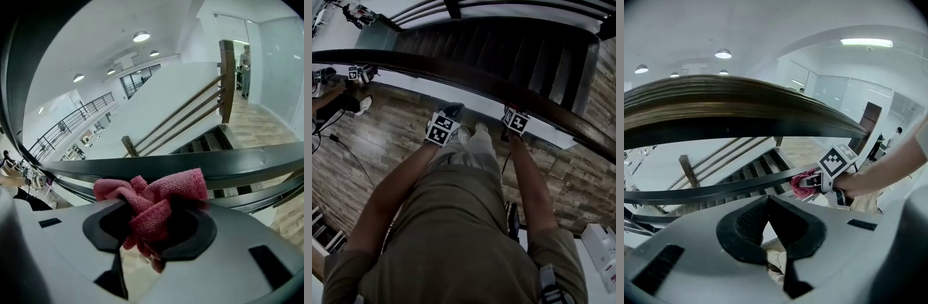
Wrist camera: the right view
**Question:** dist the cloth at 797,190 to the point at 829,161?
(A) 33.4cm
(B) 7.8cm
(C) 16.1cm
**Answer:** (C)

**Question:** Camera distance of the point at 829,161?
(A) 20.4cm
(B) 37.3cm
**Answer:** (A)

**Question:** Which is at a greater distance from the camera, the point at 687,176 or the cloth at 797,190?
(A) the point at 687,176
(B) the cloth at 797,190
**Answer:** (A)

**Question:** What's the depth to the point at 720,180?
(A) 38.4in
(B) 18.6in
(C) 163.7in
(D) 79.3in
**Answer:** (D)

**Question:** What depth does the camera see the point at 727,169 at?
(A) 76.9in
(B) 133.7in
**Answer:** (A)

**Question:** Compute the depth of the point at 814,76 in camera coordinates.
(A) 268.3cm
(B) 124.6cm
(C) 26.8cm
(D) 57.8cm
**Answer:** (A)

